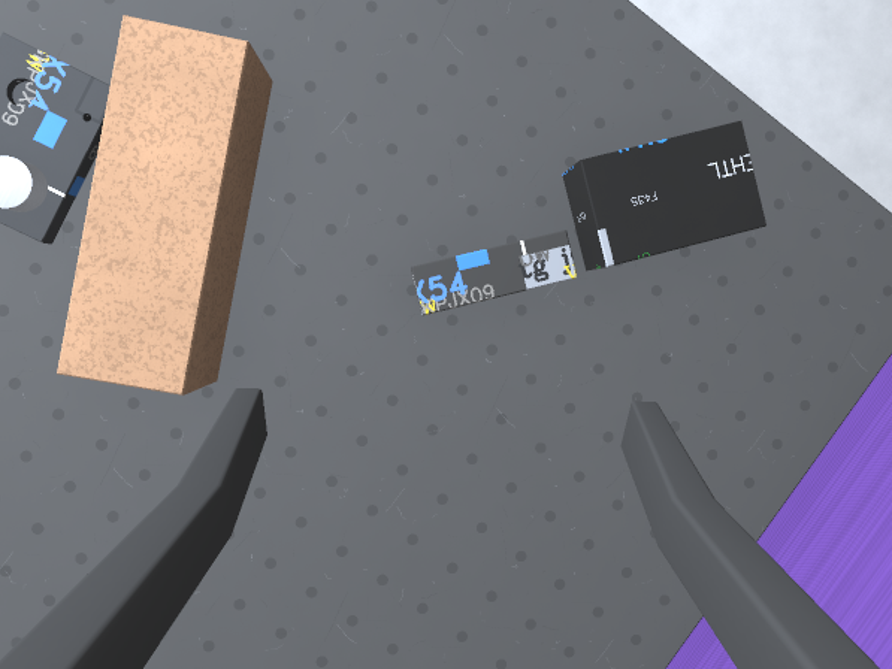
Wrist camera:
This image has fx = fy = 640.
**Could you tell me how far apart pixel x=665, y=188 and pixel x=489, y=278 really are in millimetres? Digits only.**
109

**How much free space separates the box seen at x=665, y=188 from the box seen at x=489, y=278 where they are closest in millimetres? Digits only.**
13

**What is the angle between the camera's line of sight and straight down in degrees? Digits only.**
5

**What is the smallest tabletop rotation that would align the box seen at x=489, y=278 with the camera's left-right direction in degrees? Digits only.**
14

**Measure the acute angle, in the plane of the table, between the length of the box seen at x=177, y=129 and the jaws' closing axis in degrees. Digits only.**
82

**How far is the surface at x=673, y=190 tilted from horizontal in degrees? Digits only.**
0

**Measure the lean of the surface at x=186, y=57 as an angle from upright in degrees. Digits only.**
90

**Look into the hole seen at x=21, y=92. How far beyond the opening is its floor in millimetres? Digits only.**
6

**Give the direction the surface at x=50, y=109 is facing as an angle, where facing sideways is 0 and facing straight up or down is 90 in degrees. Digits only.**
90

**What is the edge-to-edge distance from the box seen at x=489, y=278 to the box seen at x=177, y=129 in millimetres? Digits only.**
100

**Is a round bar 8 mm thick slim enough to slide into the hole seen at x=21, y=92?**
yes

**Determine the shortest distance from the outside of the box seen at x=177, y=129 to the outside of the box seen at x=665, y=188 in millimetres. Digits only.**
179

